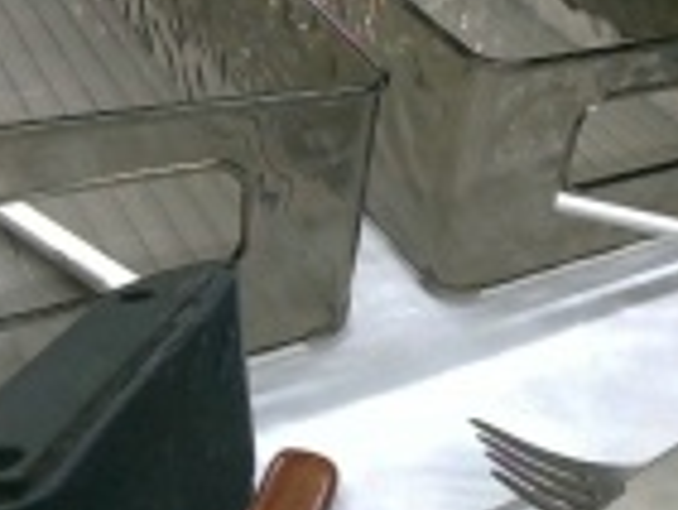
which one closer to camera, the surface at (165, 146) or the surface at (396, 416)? surface at (165, 146)
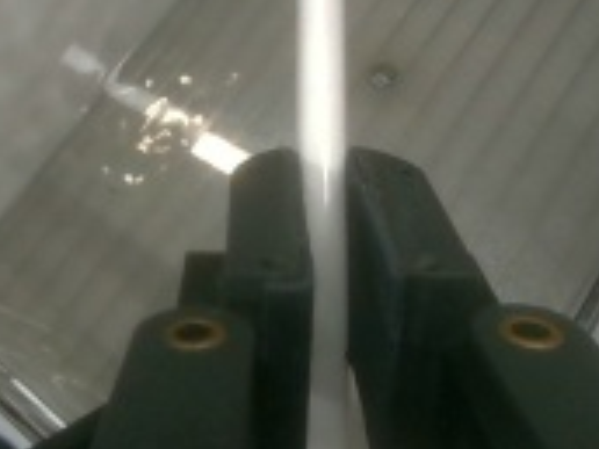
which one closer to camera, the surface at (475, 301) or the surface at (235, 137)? surface at (475, 301)
